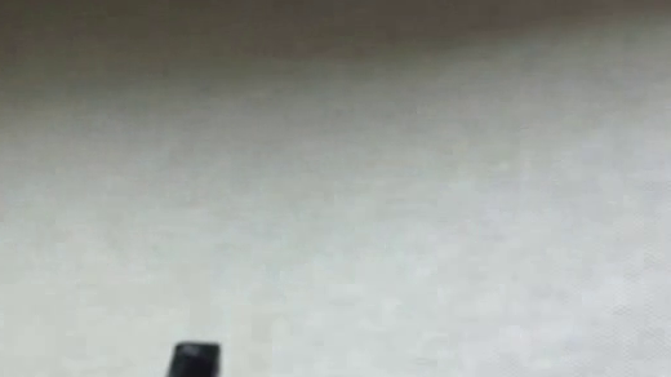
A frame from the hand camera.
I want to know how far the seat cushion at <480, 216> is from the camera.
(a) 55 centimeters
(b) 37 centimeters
b
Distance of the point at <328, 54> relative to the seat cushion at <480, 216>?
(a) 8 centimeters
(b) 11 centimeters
b
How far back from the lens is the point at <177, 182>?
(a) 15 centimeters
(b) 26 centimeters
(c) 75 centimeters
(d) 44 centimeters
d
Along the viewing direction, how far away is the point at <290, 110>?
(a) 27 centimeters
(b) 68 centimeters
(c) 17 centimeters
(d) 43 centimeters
d
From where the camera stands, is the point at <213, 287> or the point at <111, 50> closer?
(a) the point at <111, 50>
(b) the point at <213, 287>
b
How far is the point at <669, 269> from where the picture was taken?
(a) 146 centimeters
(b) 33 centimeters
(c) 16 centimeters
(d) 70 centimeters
b
